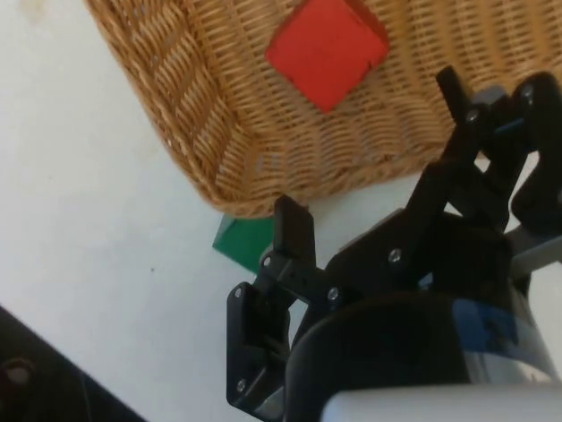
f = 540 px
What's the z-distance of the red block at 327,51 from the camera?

Around 0.291 m.

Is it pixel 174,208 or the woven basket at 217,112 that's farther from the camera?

Pixel 174,208.

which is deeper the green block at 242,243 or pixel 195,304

Pixel 195,304.

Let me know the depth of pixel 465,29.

Around 0.329 m.

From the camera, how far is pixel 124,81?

Around 0.388 m.

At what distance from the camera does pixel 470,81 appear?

Around 0.345 m.

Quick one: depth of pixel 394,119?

Around 0.352 m.

